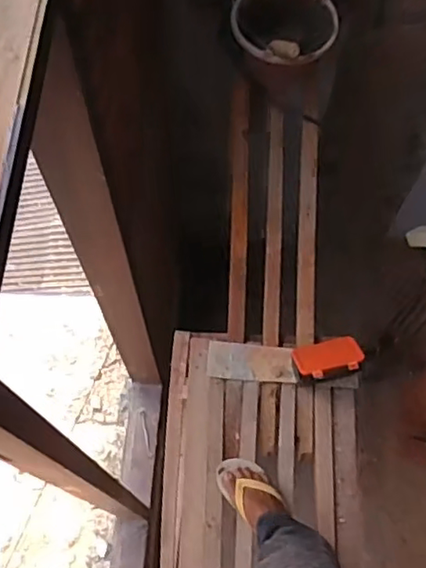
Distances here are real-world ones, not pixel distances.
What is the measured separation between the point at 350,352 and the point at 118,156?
67.3 cm

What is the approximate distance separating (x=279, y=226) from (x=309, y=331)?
292 mm

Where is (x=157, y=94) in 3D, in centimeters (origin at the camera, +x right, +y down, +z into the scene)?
(-20.4, -67.4, 225.4)

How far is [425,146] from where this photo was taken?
2.601 m

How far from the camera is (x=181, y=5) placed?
80.98 inches

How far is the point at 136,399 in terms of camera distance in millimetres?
2663

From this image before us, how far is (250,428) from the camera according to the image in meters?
1.421

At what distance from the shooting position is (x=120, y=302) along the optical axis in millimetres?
1829

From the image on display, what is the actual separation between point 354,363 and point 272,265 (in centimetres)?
37.9

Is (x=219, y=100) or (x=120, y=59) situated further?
(x=219, y=100)

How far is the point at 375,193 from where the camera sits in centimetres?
282.4

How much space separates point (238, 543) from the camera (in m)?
1.285

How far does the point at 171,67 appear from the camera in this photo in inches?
86.32

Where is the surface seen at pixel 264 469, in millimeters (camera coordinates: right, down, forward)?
(119, 431, 1386)

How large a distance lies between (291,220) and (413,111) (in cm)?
106.0

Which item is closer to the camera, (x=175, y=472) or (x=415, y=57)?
(x=175, y=472)

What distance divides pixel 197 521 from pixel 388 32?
166.5 cm

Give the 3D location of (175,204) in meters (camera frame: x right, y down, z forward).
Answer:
(-0.152, -0.318, 2.500)

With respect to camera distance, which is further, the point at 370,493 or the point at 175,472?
the point at 370,493

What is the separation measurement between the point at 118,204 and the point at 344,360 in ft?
2.068

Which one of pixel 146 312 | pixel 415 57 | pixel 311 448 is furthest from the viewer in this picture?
pixel 415 57

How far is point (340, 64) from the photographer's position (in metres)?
2.277

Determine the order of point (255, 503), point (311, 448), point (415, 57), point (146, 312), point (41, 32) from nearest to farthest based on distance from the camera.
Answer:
point (41, 32) < point (255, 503) < point (311, 448) < point (146, 312) < point (415, 57)
